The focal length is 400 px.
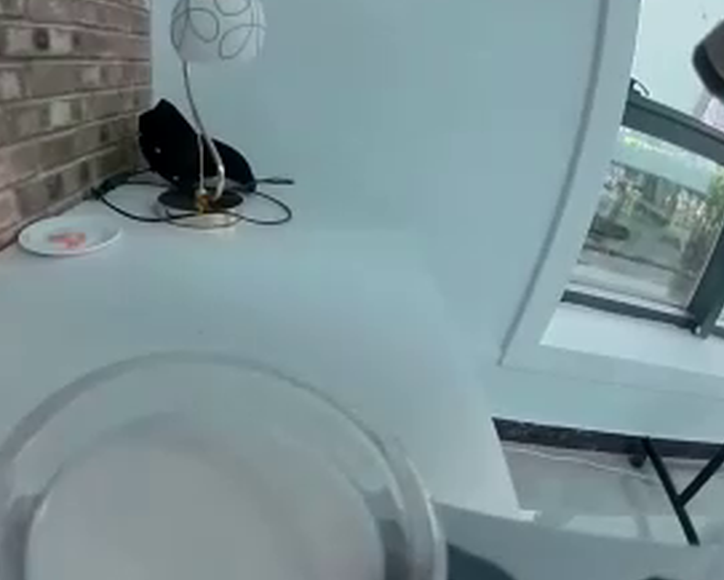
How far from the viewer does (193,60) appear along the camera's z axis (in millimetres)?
468

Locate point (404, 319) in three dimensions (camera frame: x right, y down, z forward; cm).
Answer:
(4.9, 3.3, 48.6)

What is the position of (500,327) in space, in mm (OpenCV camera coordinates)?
(418, 109, 1282)

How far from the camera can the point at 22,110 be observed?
1.299ft

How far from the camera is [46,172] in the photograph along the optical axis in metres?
0.481

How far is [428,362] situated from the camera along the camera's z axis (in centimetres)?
42.2

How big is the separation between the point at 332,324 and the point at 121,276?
0.256 meters

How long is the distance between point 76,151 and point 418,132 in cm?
76.6

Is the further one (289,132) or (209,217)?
(289,132)

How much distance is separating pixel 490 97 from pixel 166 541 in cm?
110.0

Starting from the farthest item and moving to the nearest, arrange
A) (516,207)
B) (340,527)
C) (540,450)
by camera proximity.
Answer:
(540,450) > (516,207) > (340,527)

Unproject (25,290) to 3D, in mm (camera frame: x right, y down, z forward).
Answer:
(-368, -1, 342)

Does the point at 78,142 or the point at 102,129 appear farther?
the point at 102,129

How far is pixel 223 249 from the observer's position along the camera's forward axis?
544 millimetres

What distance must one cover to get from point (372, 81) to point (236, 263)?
2.079ft

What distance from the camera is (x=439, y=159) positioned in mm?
1025

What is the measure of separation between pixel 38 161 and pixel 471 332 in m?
1.187

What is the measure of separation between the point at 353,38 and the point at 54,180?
0.720 meters

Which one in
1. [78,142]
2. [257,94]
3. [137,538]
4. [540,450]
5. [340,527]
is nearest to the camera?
[137,538]

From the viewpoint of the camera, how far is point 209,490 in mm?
82

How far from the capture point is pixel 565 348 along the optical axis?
4.417ft

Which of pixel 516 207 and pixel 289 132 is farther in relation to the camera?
pixel 516 207

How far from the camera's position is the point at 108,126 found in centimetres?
65.4
